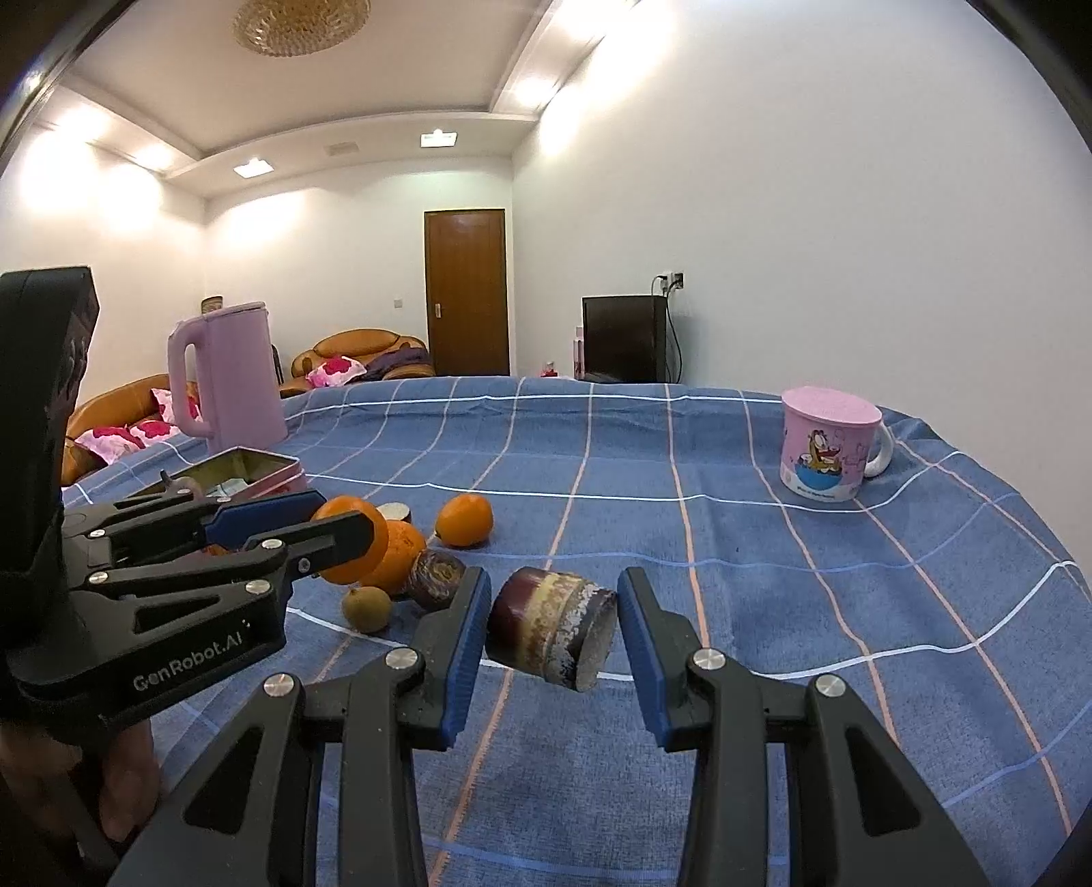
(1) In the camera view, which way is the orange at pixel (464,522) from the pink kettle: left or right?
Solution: right
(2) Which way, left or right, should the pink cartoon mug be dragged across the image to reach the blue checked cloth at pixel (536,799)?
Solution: left
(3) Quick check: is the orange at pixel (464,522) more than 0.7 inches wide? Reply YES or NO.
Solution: YES.
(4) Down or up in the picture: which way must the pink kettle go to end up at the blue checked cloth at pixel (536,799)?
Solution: down
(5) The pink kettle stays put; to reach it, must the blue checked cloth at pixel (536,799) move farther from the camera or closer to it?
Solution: farther
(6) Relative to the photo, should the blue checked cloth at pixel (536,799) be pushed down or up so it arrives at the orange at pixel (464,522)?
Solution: up
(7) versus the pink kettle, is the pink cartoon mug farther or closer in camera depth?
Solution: closer
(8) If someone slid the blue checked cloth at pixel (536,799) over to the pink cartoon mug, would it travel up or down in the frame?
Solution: up
